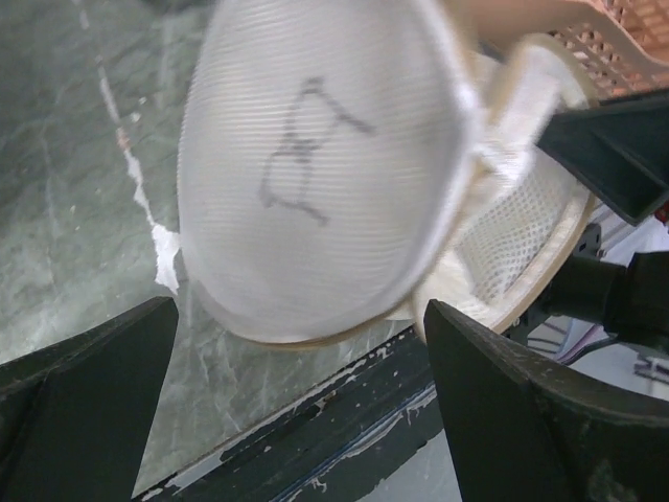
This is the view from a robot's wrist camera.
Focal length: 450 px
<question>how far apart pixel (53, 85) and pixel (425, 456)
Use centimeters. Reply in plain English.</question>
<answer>My estimate is 38.6 cm.</answer>
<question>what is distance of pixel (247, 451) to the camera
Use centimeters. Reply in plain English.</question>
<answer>Somewhere near 28.5 cm.</answer>
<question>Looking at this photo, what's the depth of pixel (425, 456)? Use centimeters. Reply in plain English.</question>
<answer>Somewhere near 39.9 cm.</answer>
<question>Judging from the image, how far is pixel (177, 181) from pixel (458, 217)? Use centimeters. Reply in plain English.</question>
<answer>Close to 15.5 cm.</answer>
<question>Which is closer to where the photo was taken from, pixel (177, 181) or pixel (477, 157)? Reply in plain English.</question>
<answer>The nearer one is pixel (477, 157).</answer>
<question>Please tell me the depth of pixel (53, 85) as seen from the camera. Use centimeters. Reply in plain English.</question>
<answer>Pixel (53, 85) sits about 19.0 cm away.</answer>
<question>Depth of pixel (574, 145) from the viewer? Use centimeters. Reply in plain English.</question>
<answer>It's roughly 24.2 cm from the lens.</answer>
